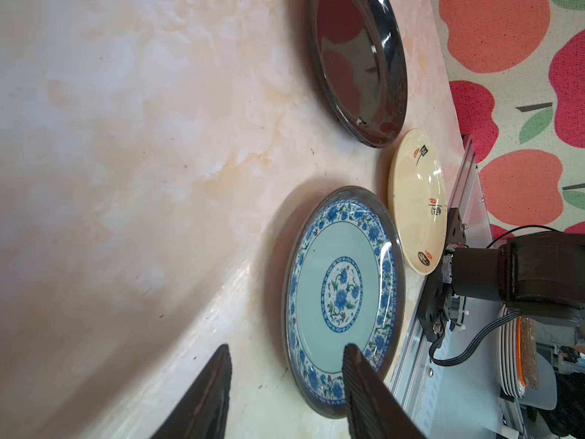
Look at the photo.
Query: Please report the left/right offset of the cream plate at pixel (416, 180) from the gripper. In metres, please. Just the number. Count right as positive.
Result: 0.161
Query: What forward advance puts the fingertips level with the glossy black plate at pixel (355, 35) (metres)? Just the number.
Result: 0.203
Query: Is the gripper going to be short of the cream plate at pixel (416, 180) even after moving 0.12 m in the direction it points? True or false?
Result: true
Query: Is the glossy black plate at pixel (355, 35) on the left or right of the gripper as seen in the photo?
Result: right
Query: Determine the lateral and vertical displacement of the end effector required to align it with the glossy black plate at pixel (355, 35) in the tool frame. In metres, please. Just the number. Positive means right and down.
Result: (0.064, -0.124)
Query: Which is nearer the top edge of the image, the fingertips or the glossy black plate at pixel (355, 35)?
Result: the glossy black plate at pixel (355, 35)
